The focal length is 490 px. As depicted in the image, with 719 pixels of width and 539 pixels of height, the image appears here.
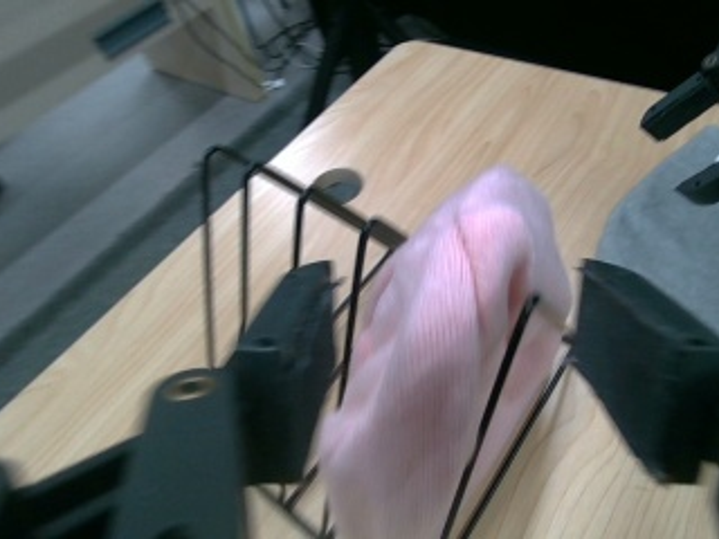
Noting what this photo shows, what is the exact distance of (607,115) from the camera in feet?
1.46

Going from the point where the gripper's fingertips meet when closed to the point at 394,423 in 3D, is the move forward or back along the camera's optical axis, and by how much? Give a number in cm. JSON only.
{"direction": "forward", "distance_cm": 2.1}

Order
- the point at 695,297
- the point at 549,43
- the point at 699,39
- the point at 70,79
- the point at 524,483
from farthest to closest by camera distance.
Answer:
the point at 549,43 → the point at 70,79 → the point at 699,39 → the point at 695,297 → the point at 524,483

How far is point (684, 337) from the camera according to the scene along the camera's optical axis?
66mm

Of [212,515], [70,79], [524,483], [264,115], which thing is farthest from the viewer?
[264,115]

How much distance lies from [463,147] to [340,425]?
36.0 centimetres

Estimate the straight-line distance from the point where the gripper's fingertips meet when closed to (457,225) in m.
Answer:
0.03

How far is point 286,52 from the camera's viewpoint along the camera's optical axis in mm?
1825

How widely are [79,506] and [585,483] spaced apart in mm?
274

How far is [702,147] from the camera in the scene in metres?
0.39

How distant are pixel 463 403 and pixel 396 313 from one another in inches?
1.34

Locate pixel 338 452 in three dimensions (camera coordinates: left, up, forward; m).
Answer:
(0.006, -0.055, 0.146)

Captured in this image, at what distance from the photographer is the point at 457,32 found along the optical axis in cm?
152.9

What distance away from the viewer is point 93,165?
5.221 feet

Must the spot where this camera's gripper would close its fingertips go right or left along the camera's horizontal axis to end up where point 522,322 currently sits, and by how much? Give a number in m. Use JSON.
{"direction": "right", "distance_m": 0.028}

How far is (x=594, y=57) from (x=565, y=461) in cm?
132.6

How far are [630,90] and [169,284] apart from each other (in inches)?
18.45

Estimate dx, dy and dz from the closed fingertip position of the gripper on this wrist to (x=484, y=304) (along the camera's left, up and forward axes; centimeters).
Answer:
(-1.2, -0.2, 1.4)

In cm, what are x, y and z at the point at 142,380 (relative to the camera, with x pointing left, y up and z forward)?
(15.5, -8.1, 36.7)

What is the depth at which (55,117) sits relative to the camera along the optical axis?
1.80 m

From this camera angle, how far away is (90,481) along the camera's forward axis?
0.06 meters

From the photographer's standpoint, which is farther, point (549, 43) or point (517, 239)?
point (549, 43)

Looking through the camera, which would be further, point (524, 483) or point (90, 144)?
point (90, 144)

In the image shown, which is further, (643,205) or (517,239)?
(643,205)

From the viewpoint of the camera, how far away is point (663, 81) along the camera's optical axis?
1199 mm

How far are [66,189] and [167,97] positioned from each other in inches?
18.80

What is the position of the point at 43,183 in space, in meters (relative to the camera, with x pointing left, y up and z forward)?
(0.960, 0.265, 1.580)
